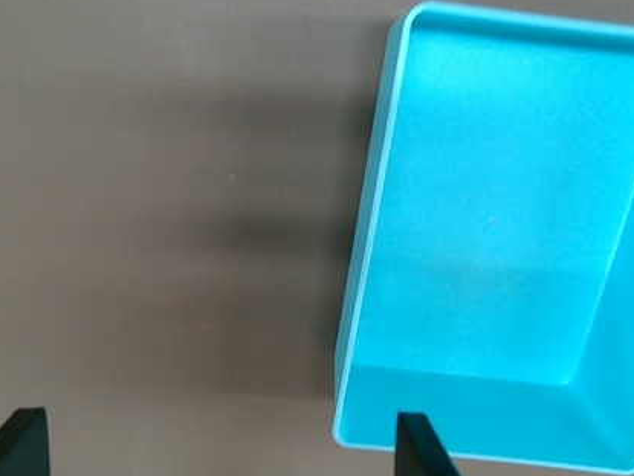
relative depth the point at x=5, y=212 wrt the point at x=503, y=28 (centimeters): 7
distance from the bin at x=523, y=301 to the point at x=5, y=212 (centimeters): 45
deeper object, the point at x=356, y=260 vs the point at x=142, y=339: point at x=142, y=339
